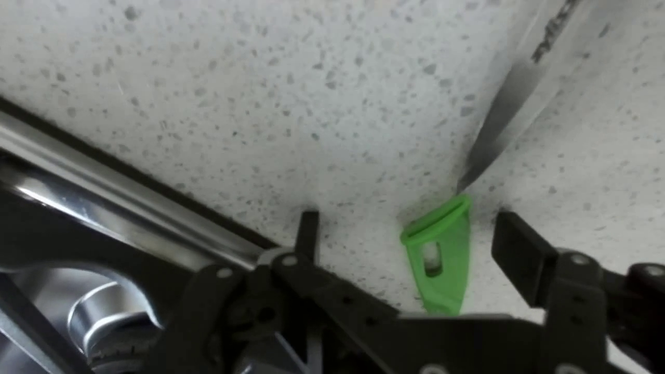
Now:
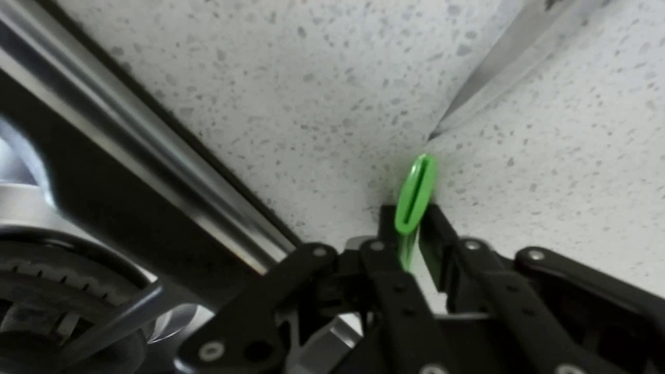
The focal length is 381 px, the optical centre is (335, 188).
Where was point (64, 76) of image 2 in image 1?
[146, 218]
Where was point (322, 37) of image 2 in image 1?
[333, 135]
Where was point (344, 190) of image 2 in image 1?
[392, 246]
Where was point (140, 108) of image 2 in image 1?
[204, 224]
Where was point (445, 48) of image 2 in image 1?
[448, 114]
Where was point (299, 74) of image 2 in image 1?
[323, 167]
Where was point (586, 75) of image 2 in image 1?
[607, 98]
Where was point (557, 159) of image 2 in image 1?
[604, 176]
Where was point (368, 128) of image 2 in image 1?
[397, 192]
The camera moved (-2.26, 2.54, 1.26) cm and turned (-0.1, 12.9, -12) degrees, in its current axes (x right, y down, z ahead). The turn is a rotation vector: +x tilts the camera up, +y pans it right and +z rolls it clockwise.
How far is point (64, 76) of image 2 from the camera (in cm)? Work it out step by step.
Same point in image 1: (146, 218)
Lens distortion: small
Corrected for the turn = (146, 218) rotated by (0.1, -12.9, 12) degrees = (21, 166)
Disparity in y = 166 − 76 = 90 px
Pixels from centre = 166 − 188 = -22 px
Depth = (focal length × move down − pixels from centre × move ahead) / disparity = (381 × 2.54 − (-22) × 1.26) / 90 = (967.74 − (-27.72)) / 90 = 995.46 / 90 = 11.1 cm
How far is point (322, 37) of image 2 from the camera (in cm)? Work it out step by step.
Same point in image 1: (333, 135)
Lens distortion: small
Corrected for the turn = (333, 135) rotated by (0.1, -12.9, 12) degrees = (258, 125)
Disparity in y = 125 − 37 = 88 px
Pixels from centre = 125 − 188 = -63 px
Depth = (focal length × move down − pixels from centre × move ahead) / disparity = (381 × 2.54 − (-63) × 1.26) / 88 = (967.74 − (-79.38)) / 88 = 1047.12 / 88 = 11.9 cm
